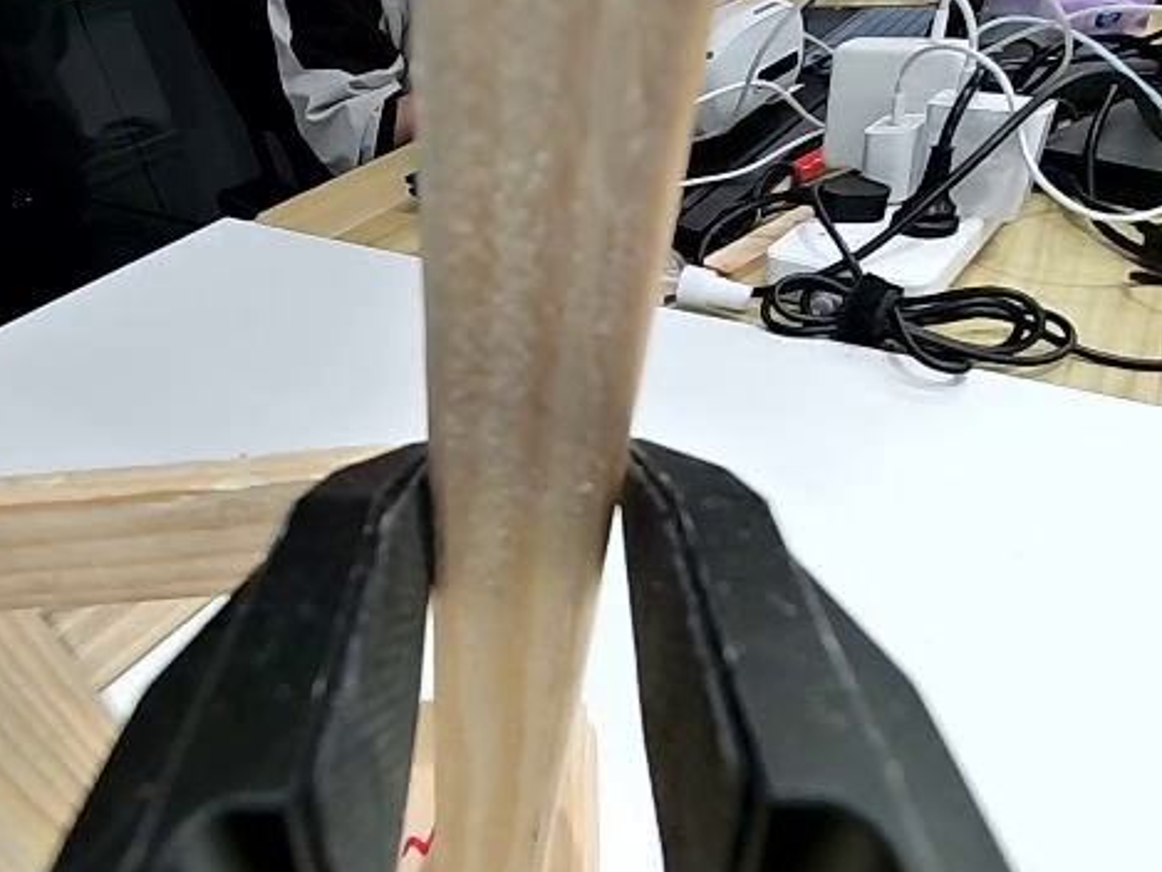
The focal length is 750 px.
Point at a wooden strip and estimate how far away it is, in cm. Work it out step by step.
Position in the image: (58, 541)
Edges: (95, 472), (106, 603)
Span in pixels = sqrt((106 - 95)**2 + (603 - 472)**2) = 131 px
Real span ~ 2.4 cm
Depth = focal length * real span / span in pixels = 750 * 2.4 / 131 = 13.7 cm
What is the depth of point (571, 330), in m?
0.08
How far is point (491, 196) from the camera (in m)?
0.07
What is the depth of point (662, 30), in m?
0.06
